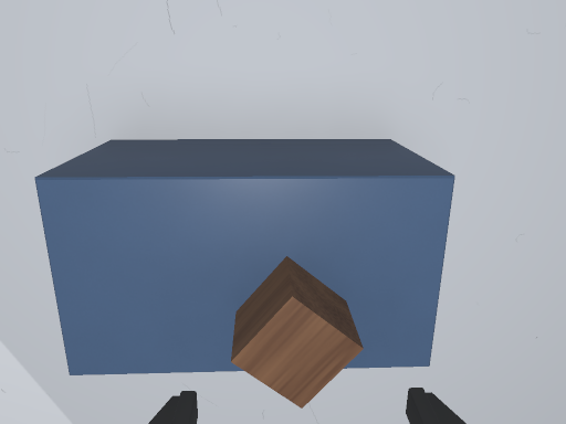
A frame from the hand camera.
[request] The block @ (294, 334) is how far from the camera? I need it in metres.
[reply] 0.147 metres.
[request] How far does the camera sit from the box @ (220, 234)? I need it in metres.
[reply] 0.169 metres.
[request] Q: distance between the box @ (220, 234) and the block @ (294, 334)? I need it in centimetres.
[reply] 4.8 centimetres.
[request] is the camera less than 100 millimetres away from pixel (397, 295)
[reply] No.
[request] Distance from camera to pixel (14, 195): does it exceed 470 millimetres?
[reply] No.
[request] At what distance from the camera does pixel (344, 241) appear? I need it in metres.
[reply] 0.173 metres.
